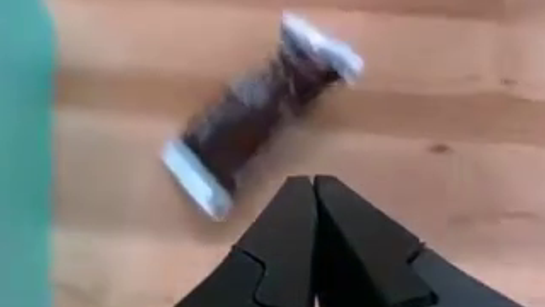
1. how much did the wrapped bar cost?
i can't tell its price from a photo.
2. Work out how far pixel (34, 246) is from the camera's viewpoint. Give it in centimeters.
20.3 centimeters.
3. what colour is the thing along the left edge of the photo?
teal green
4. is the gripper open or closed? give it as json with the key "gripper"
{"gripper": "closed"}
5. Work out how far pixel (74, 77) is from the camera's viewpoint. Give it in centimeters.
20.4 centimeters or so.
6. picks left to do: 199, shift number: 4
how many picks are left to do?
199 picks
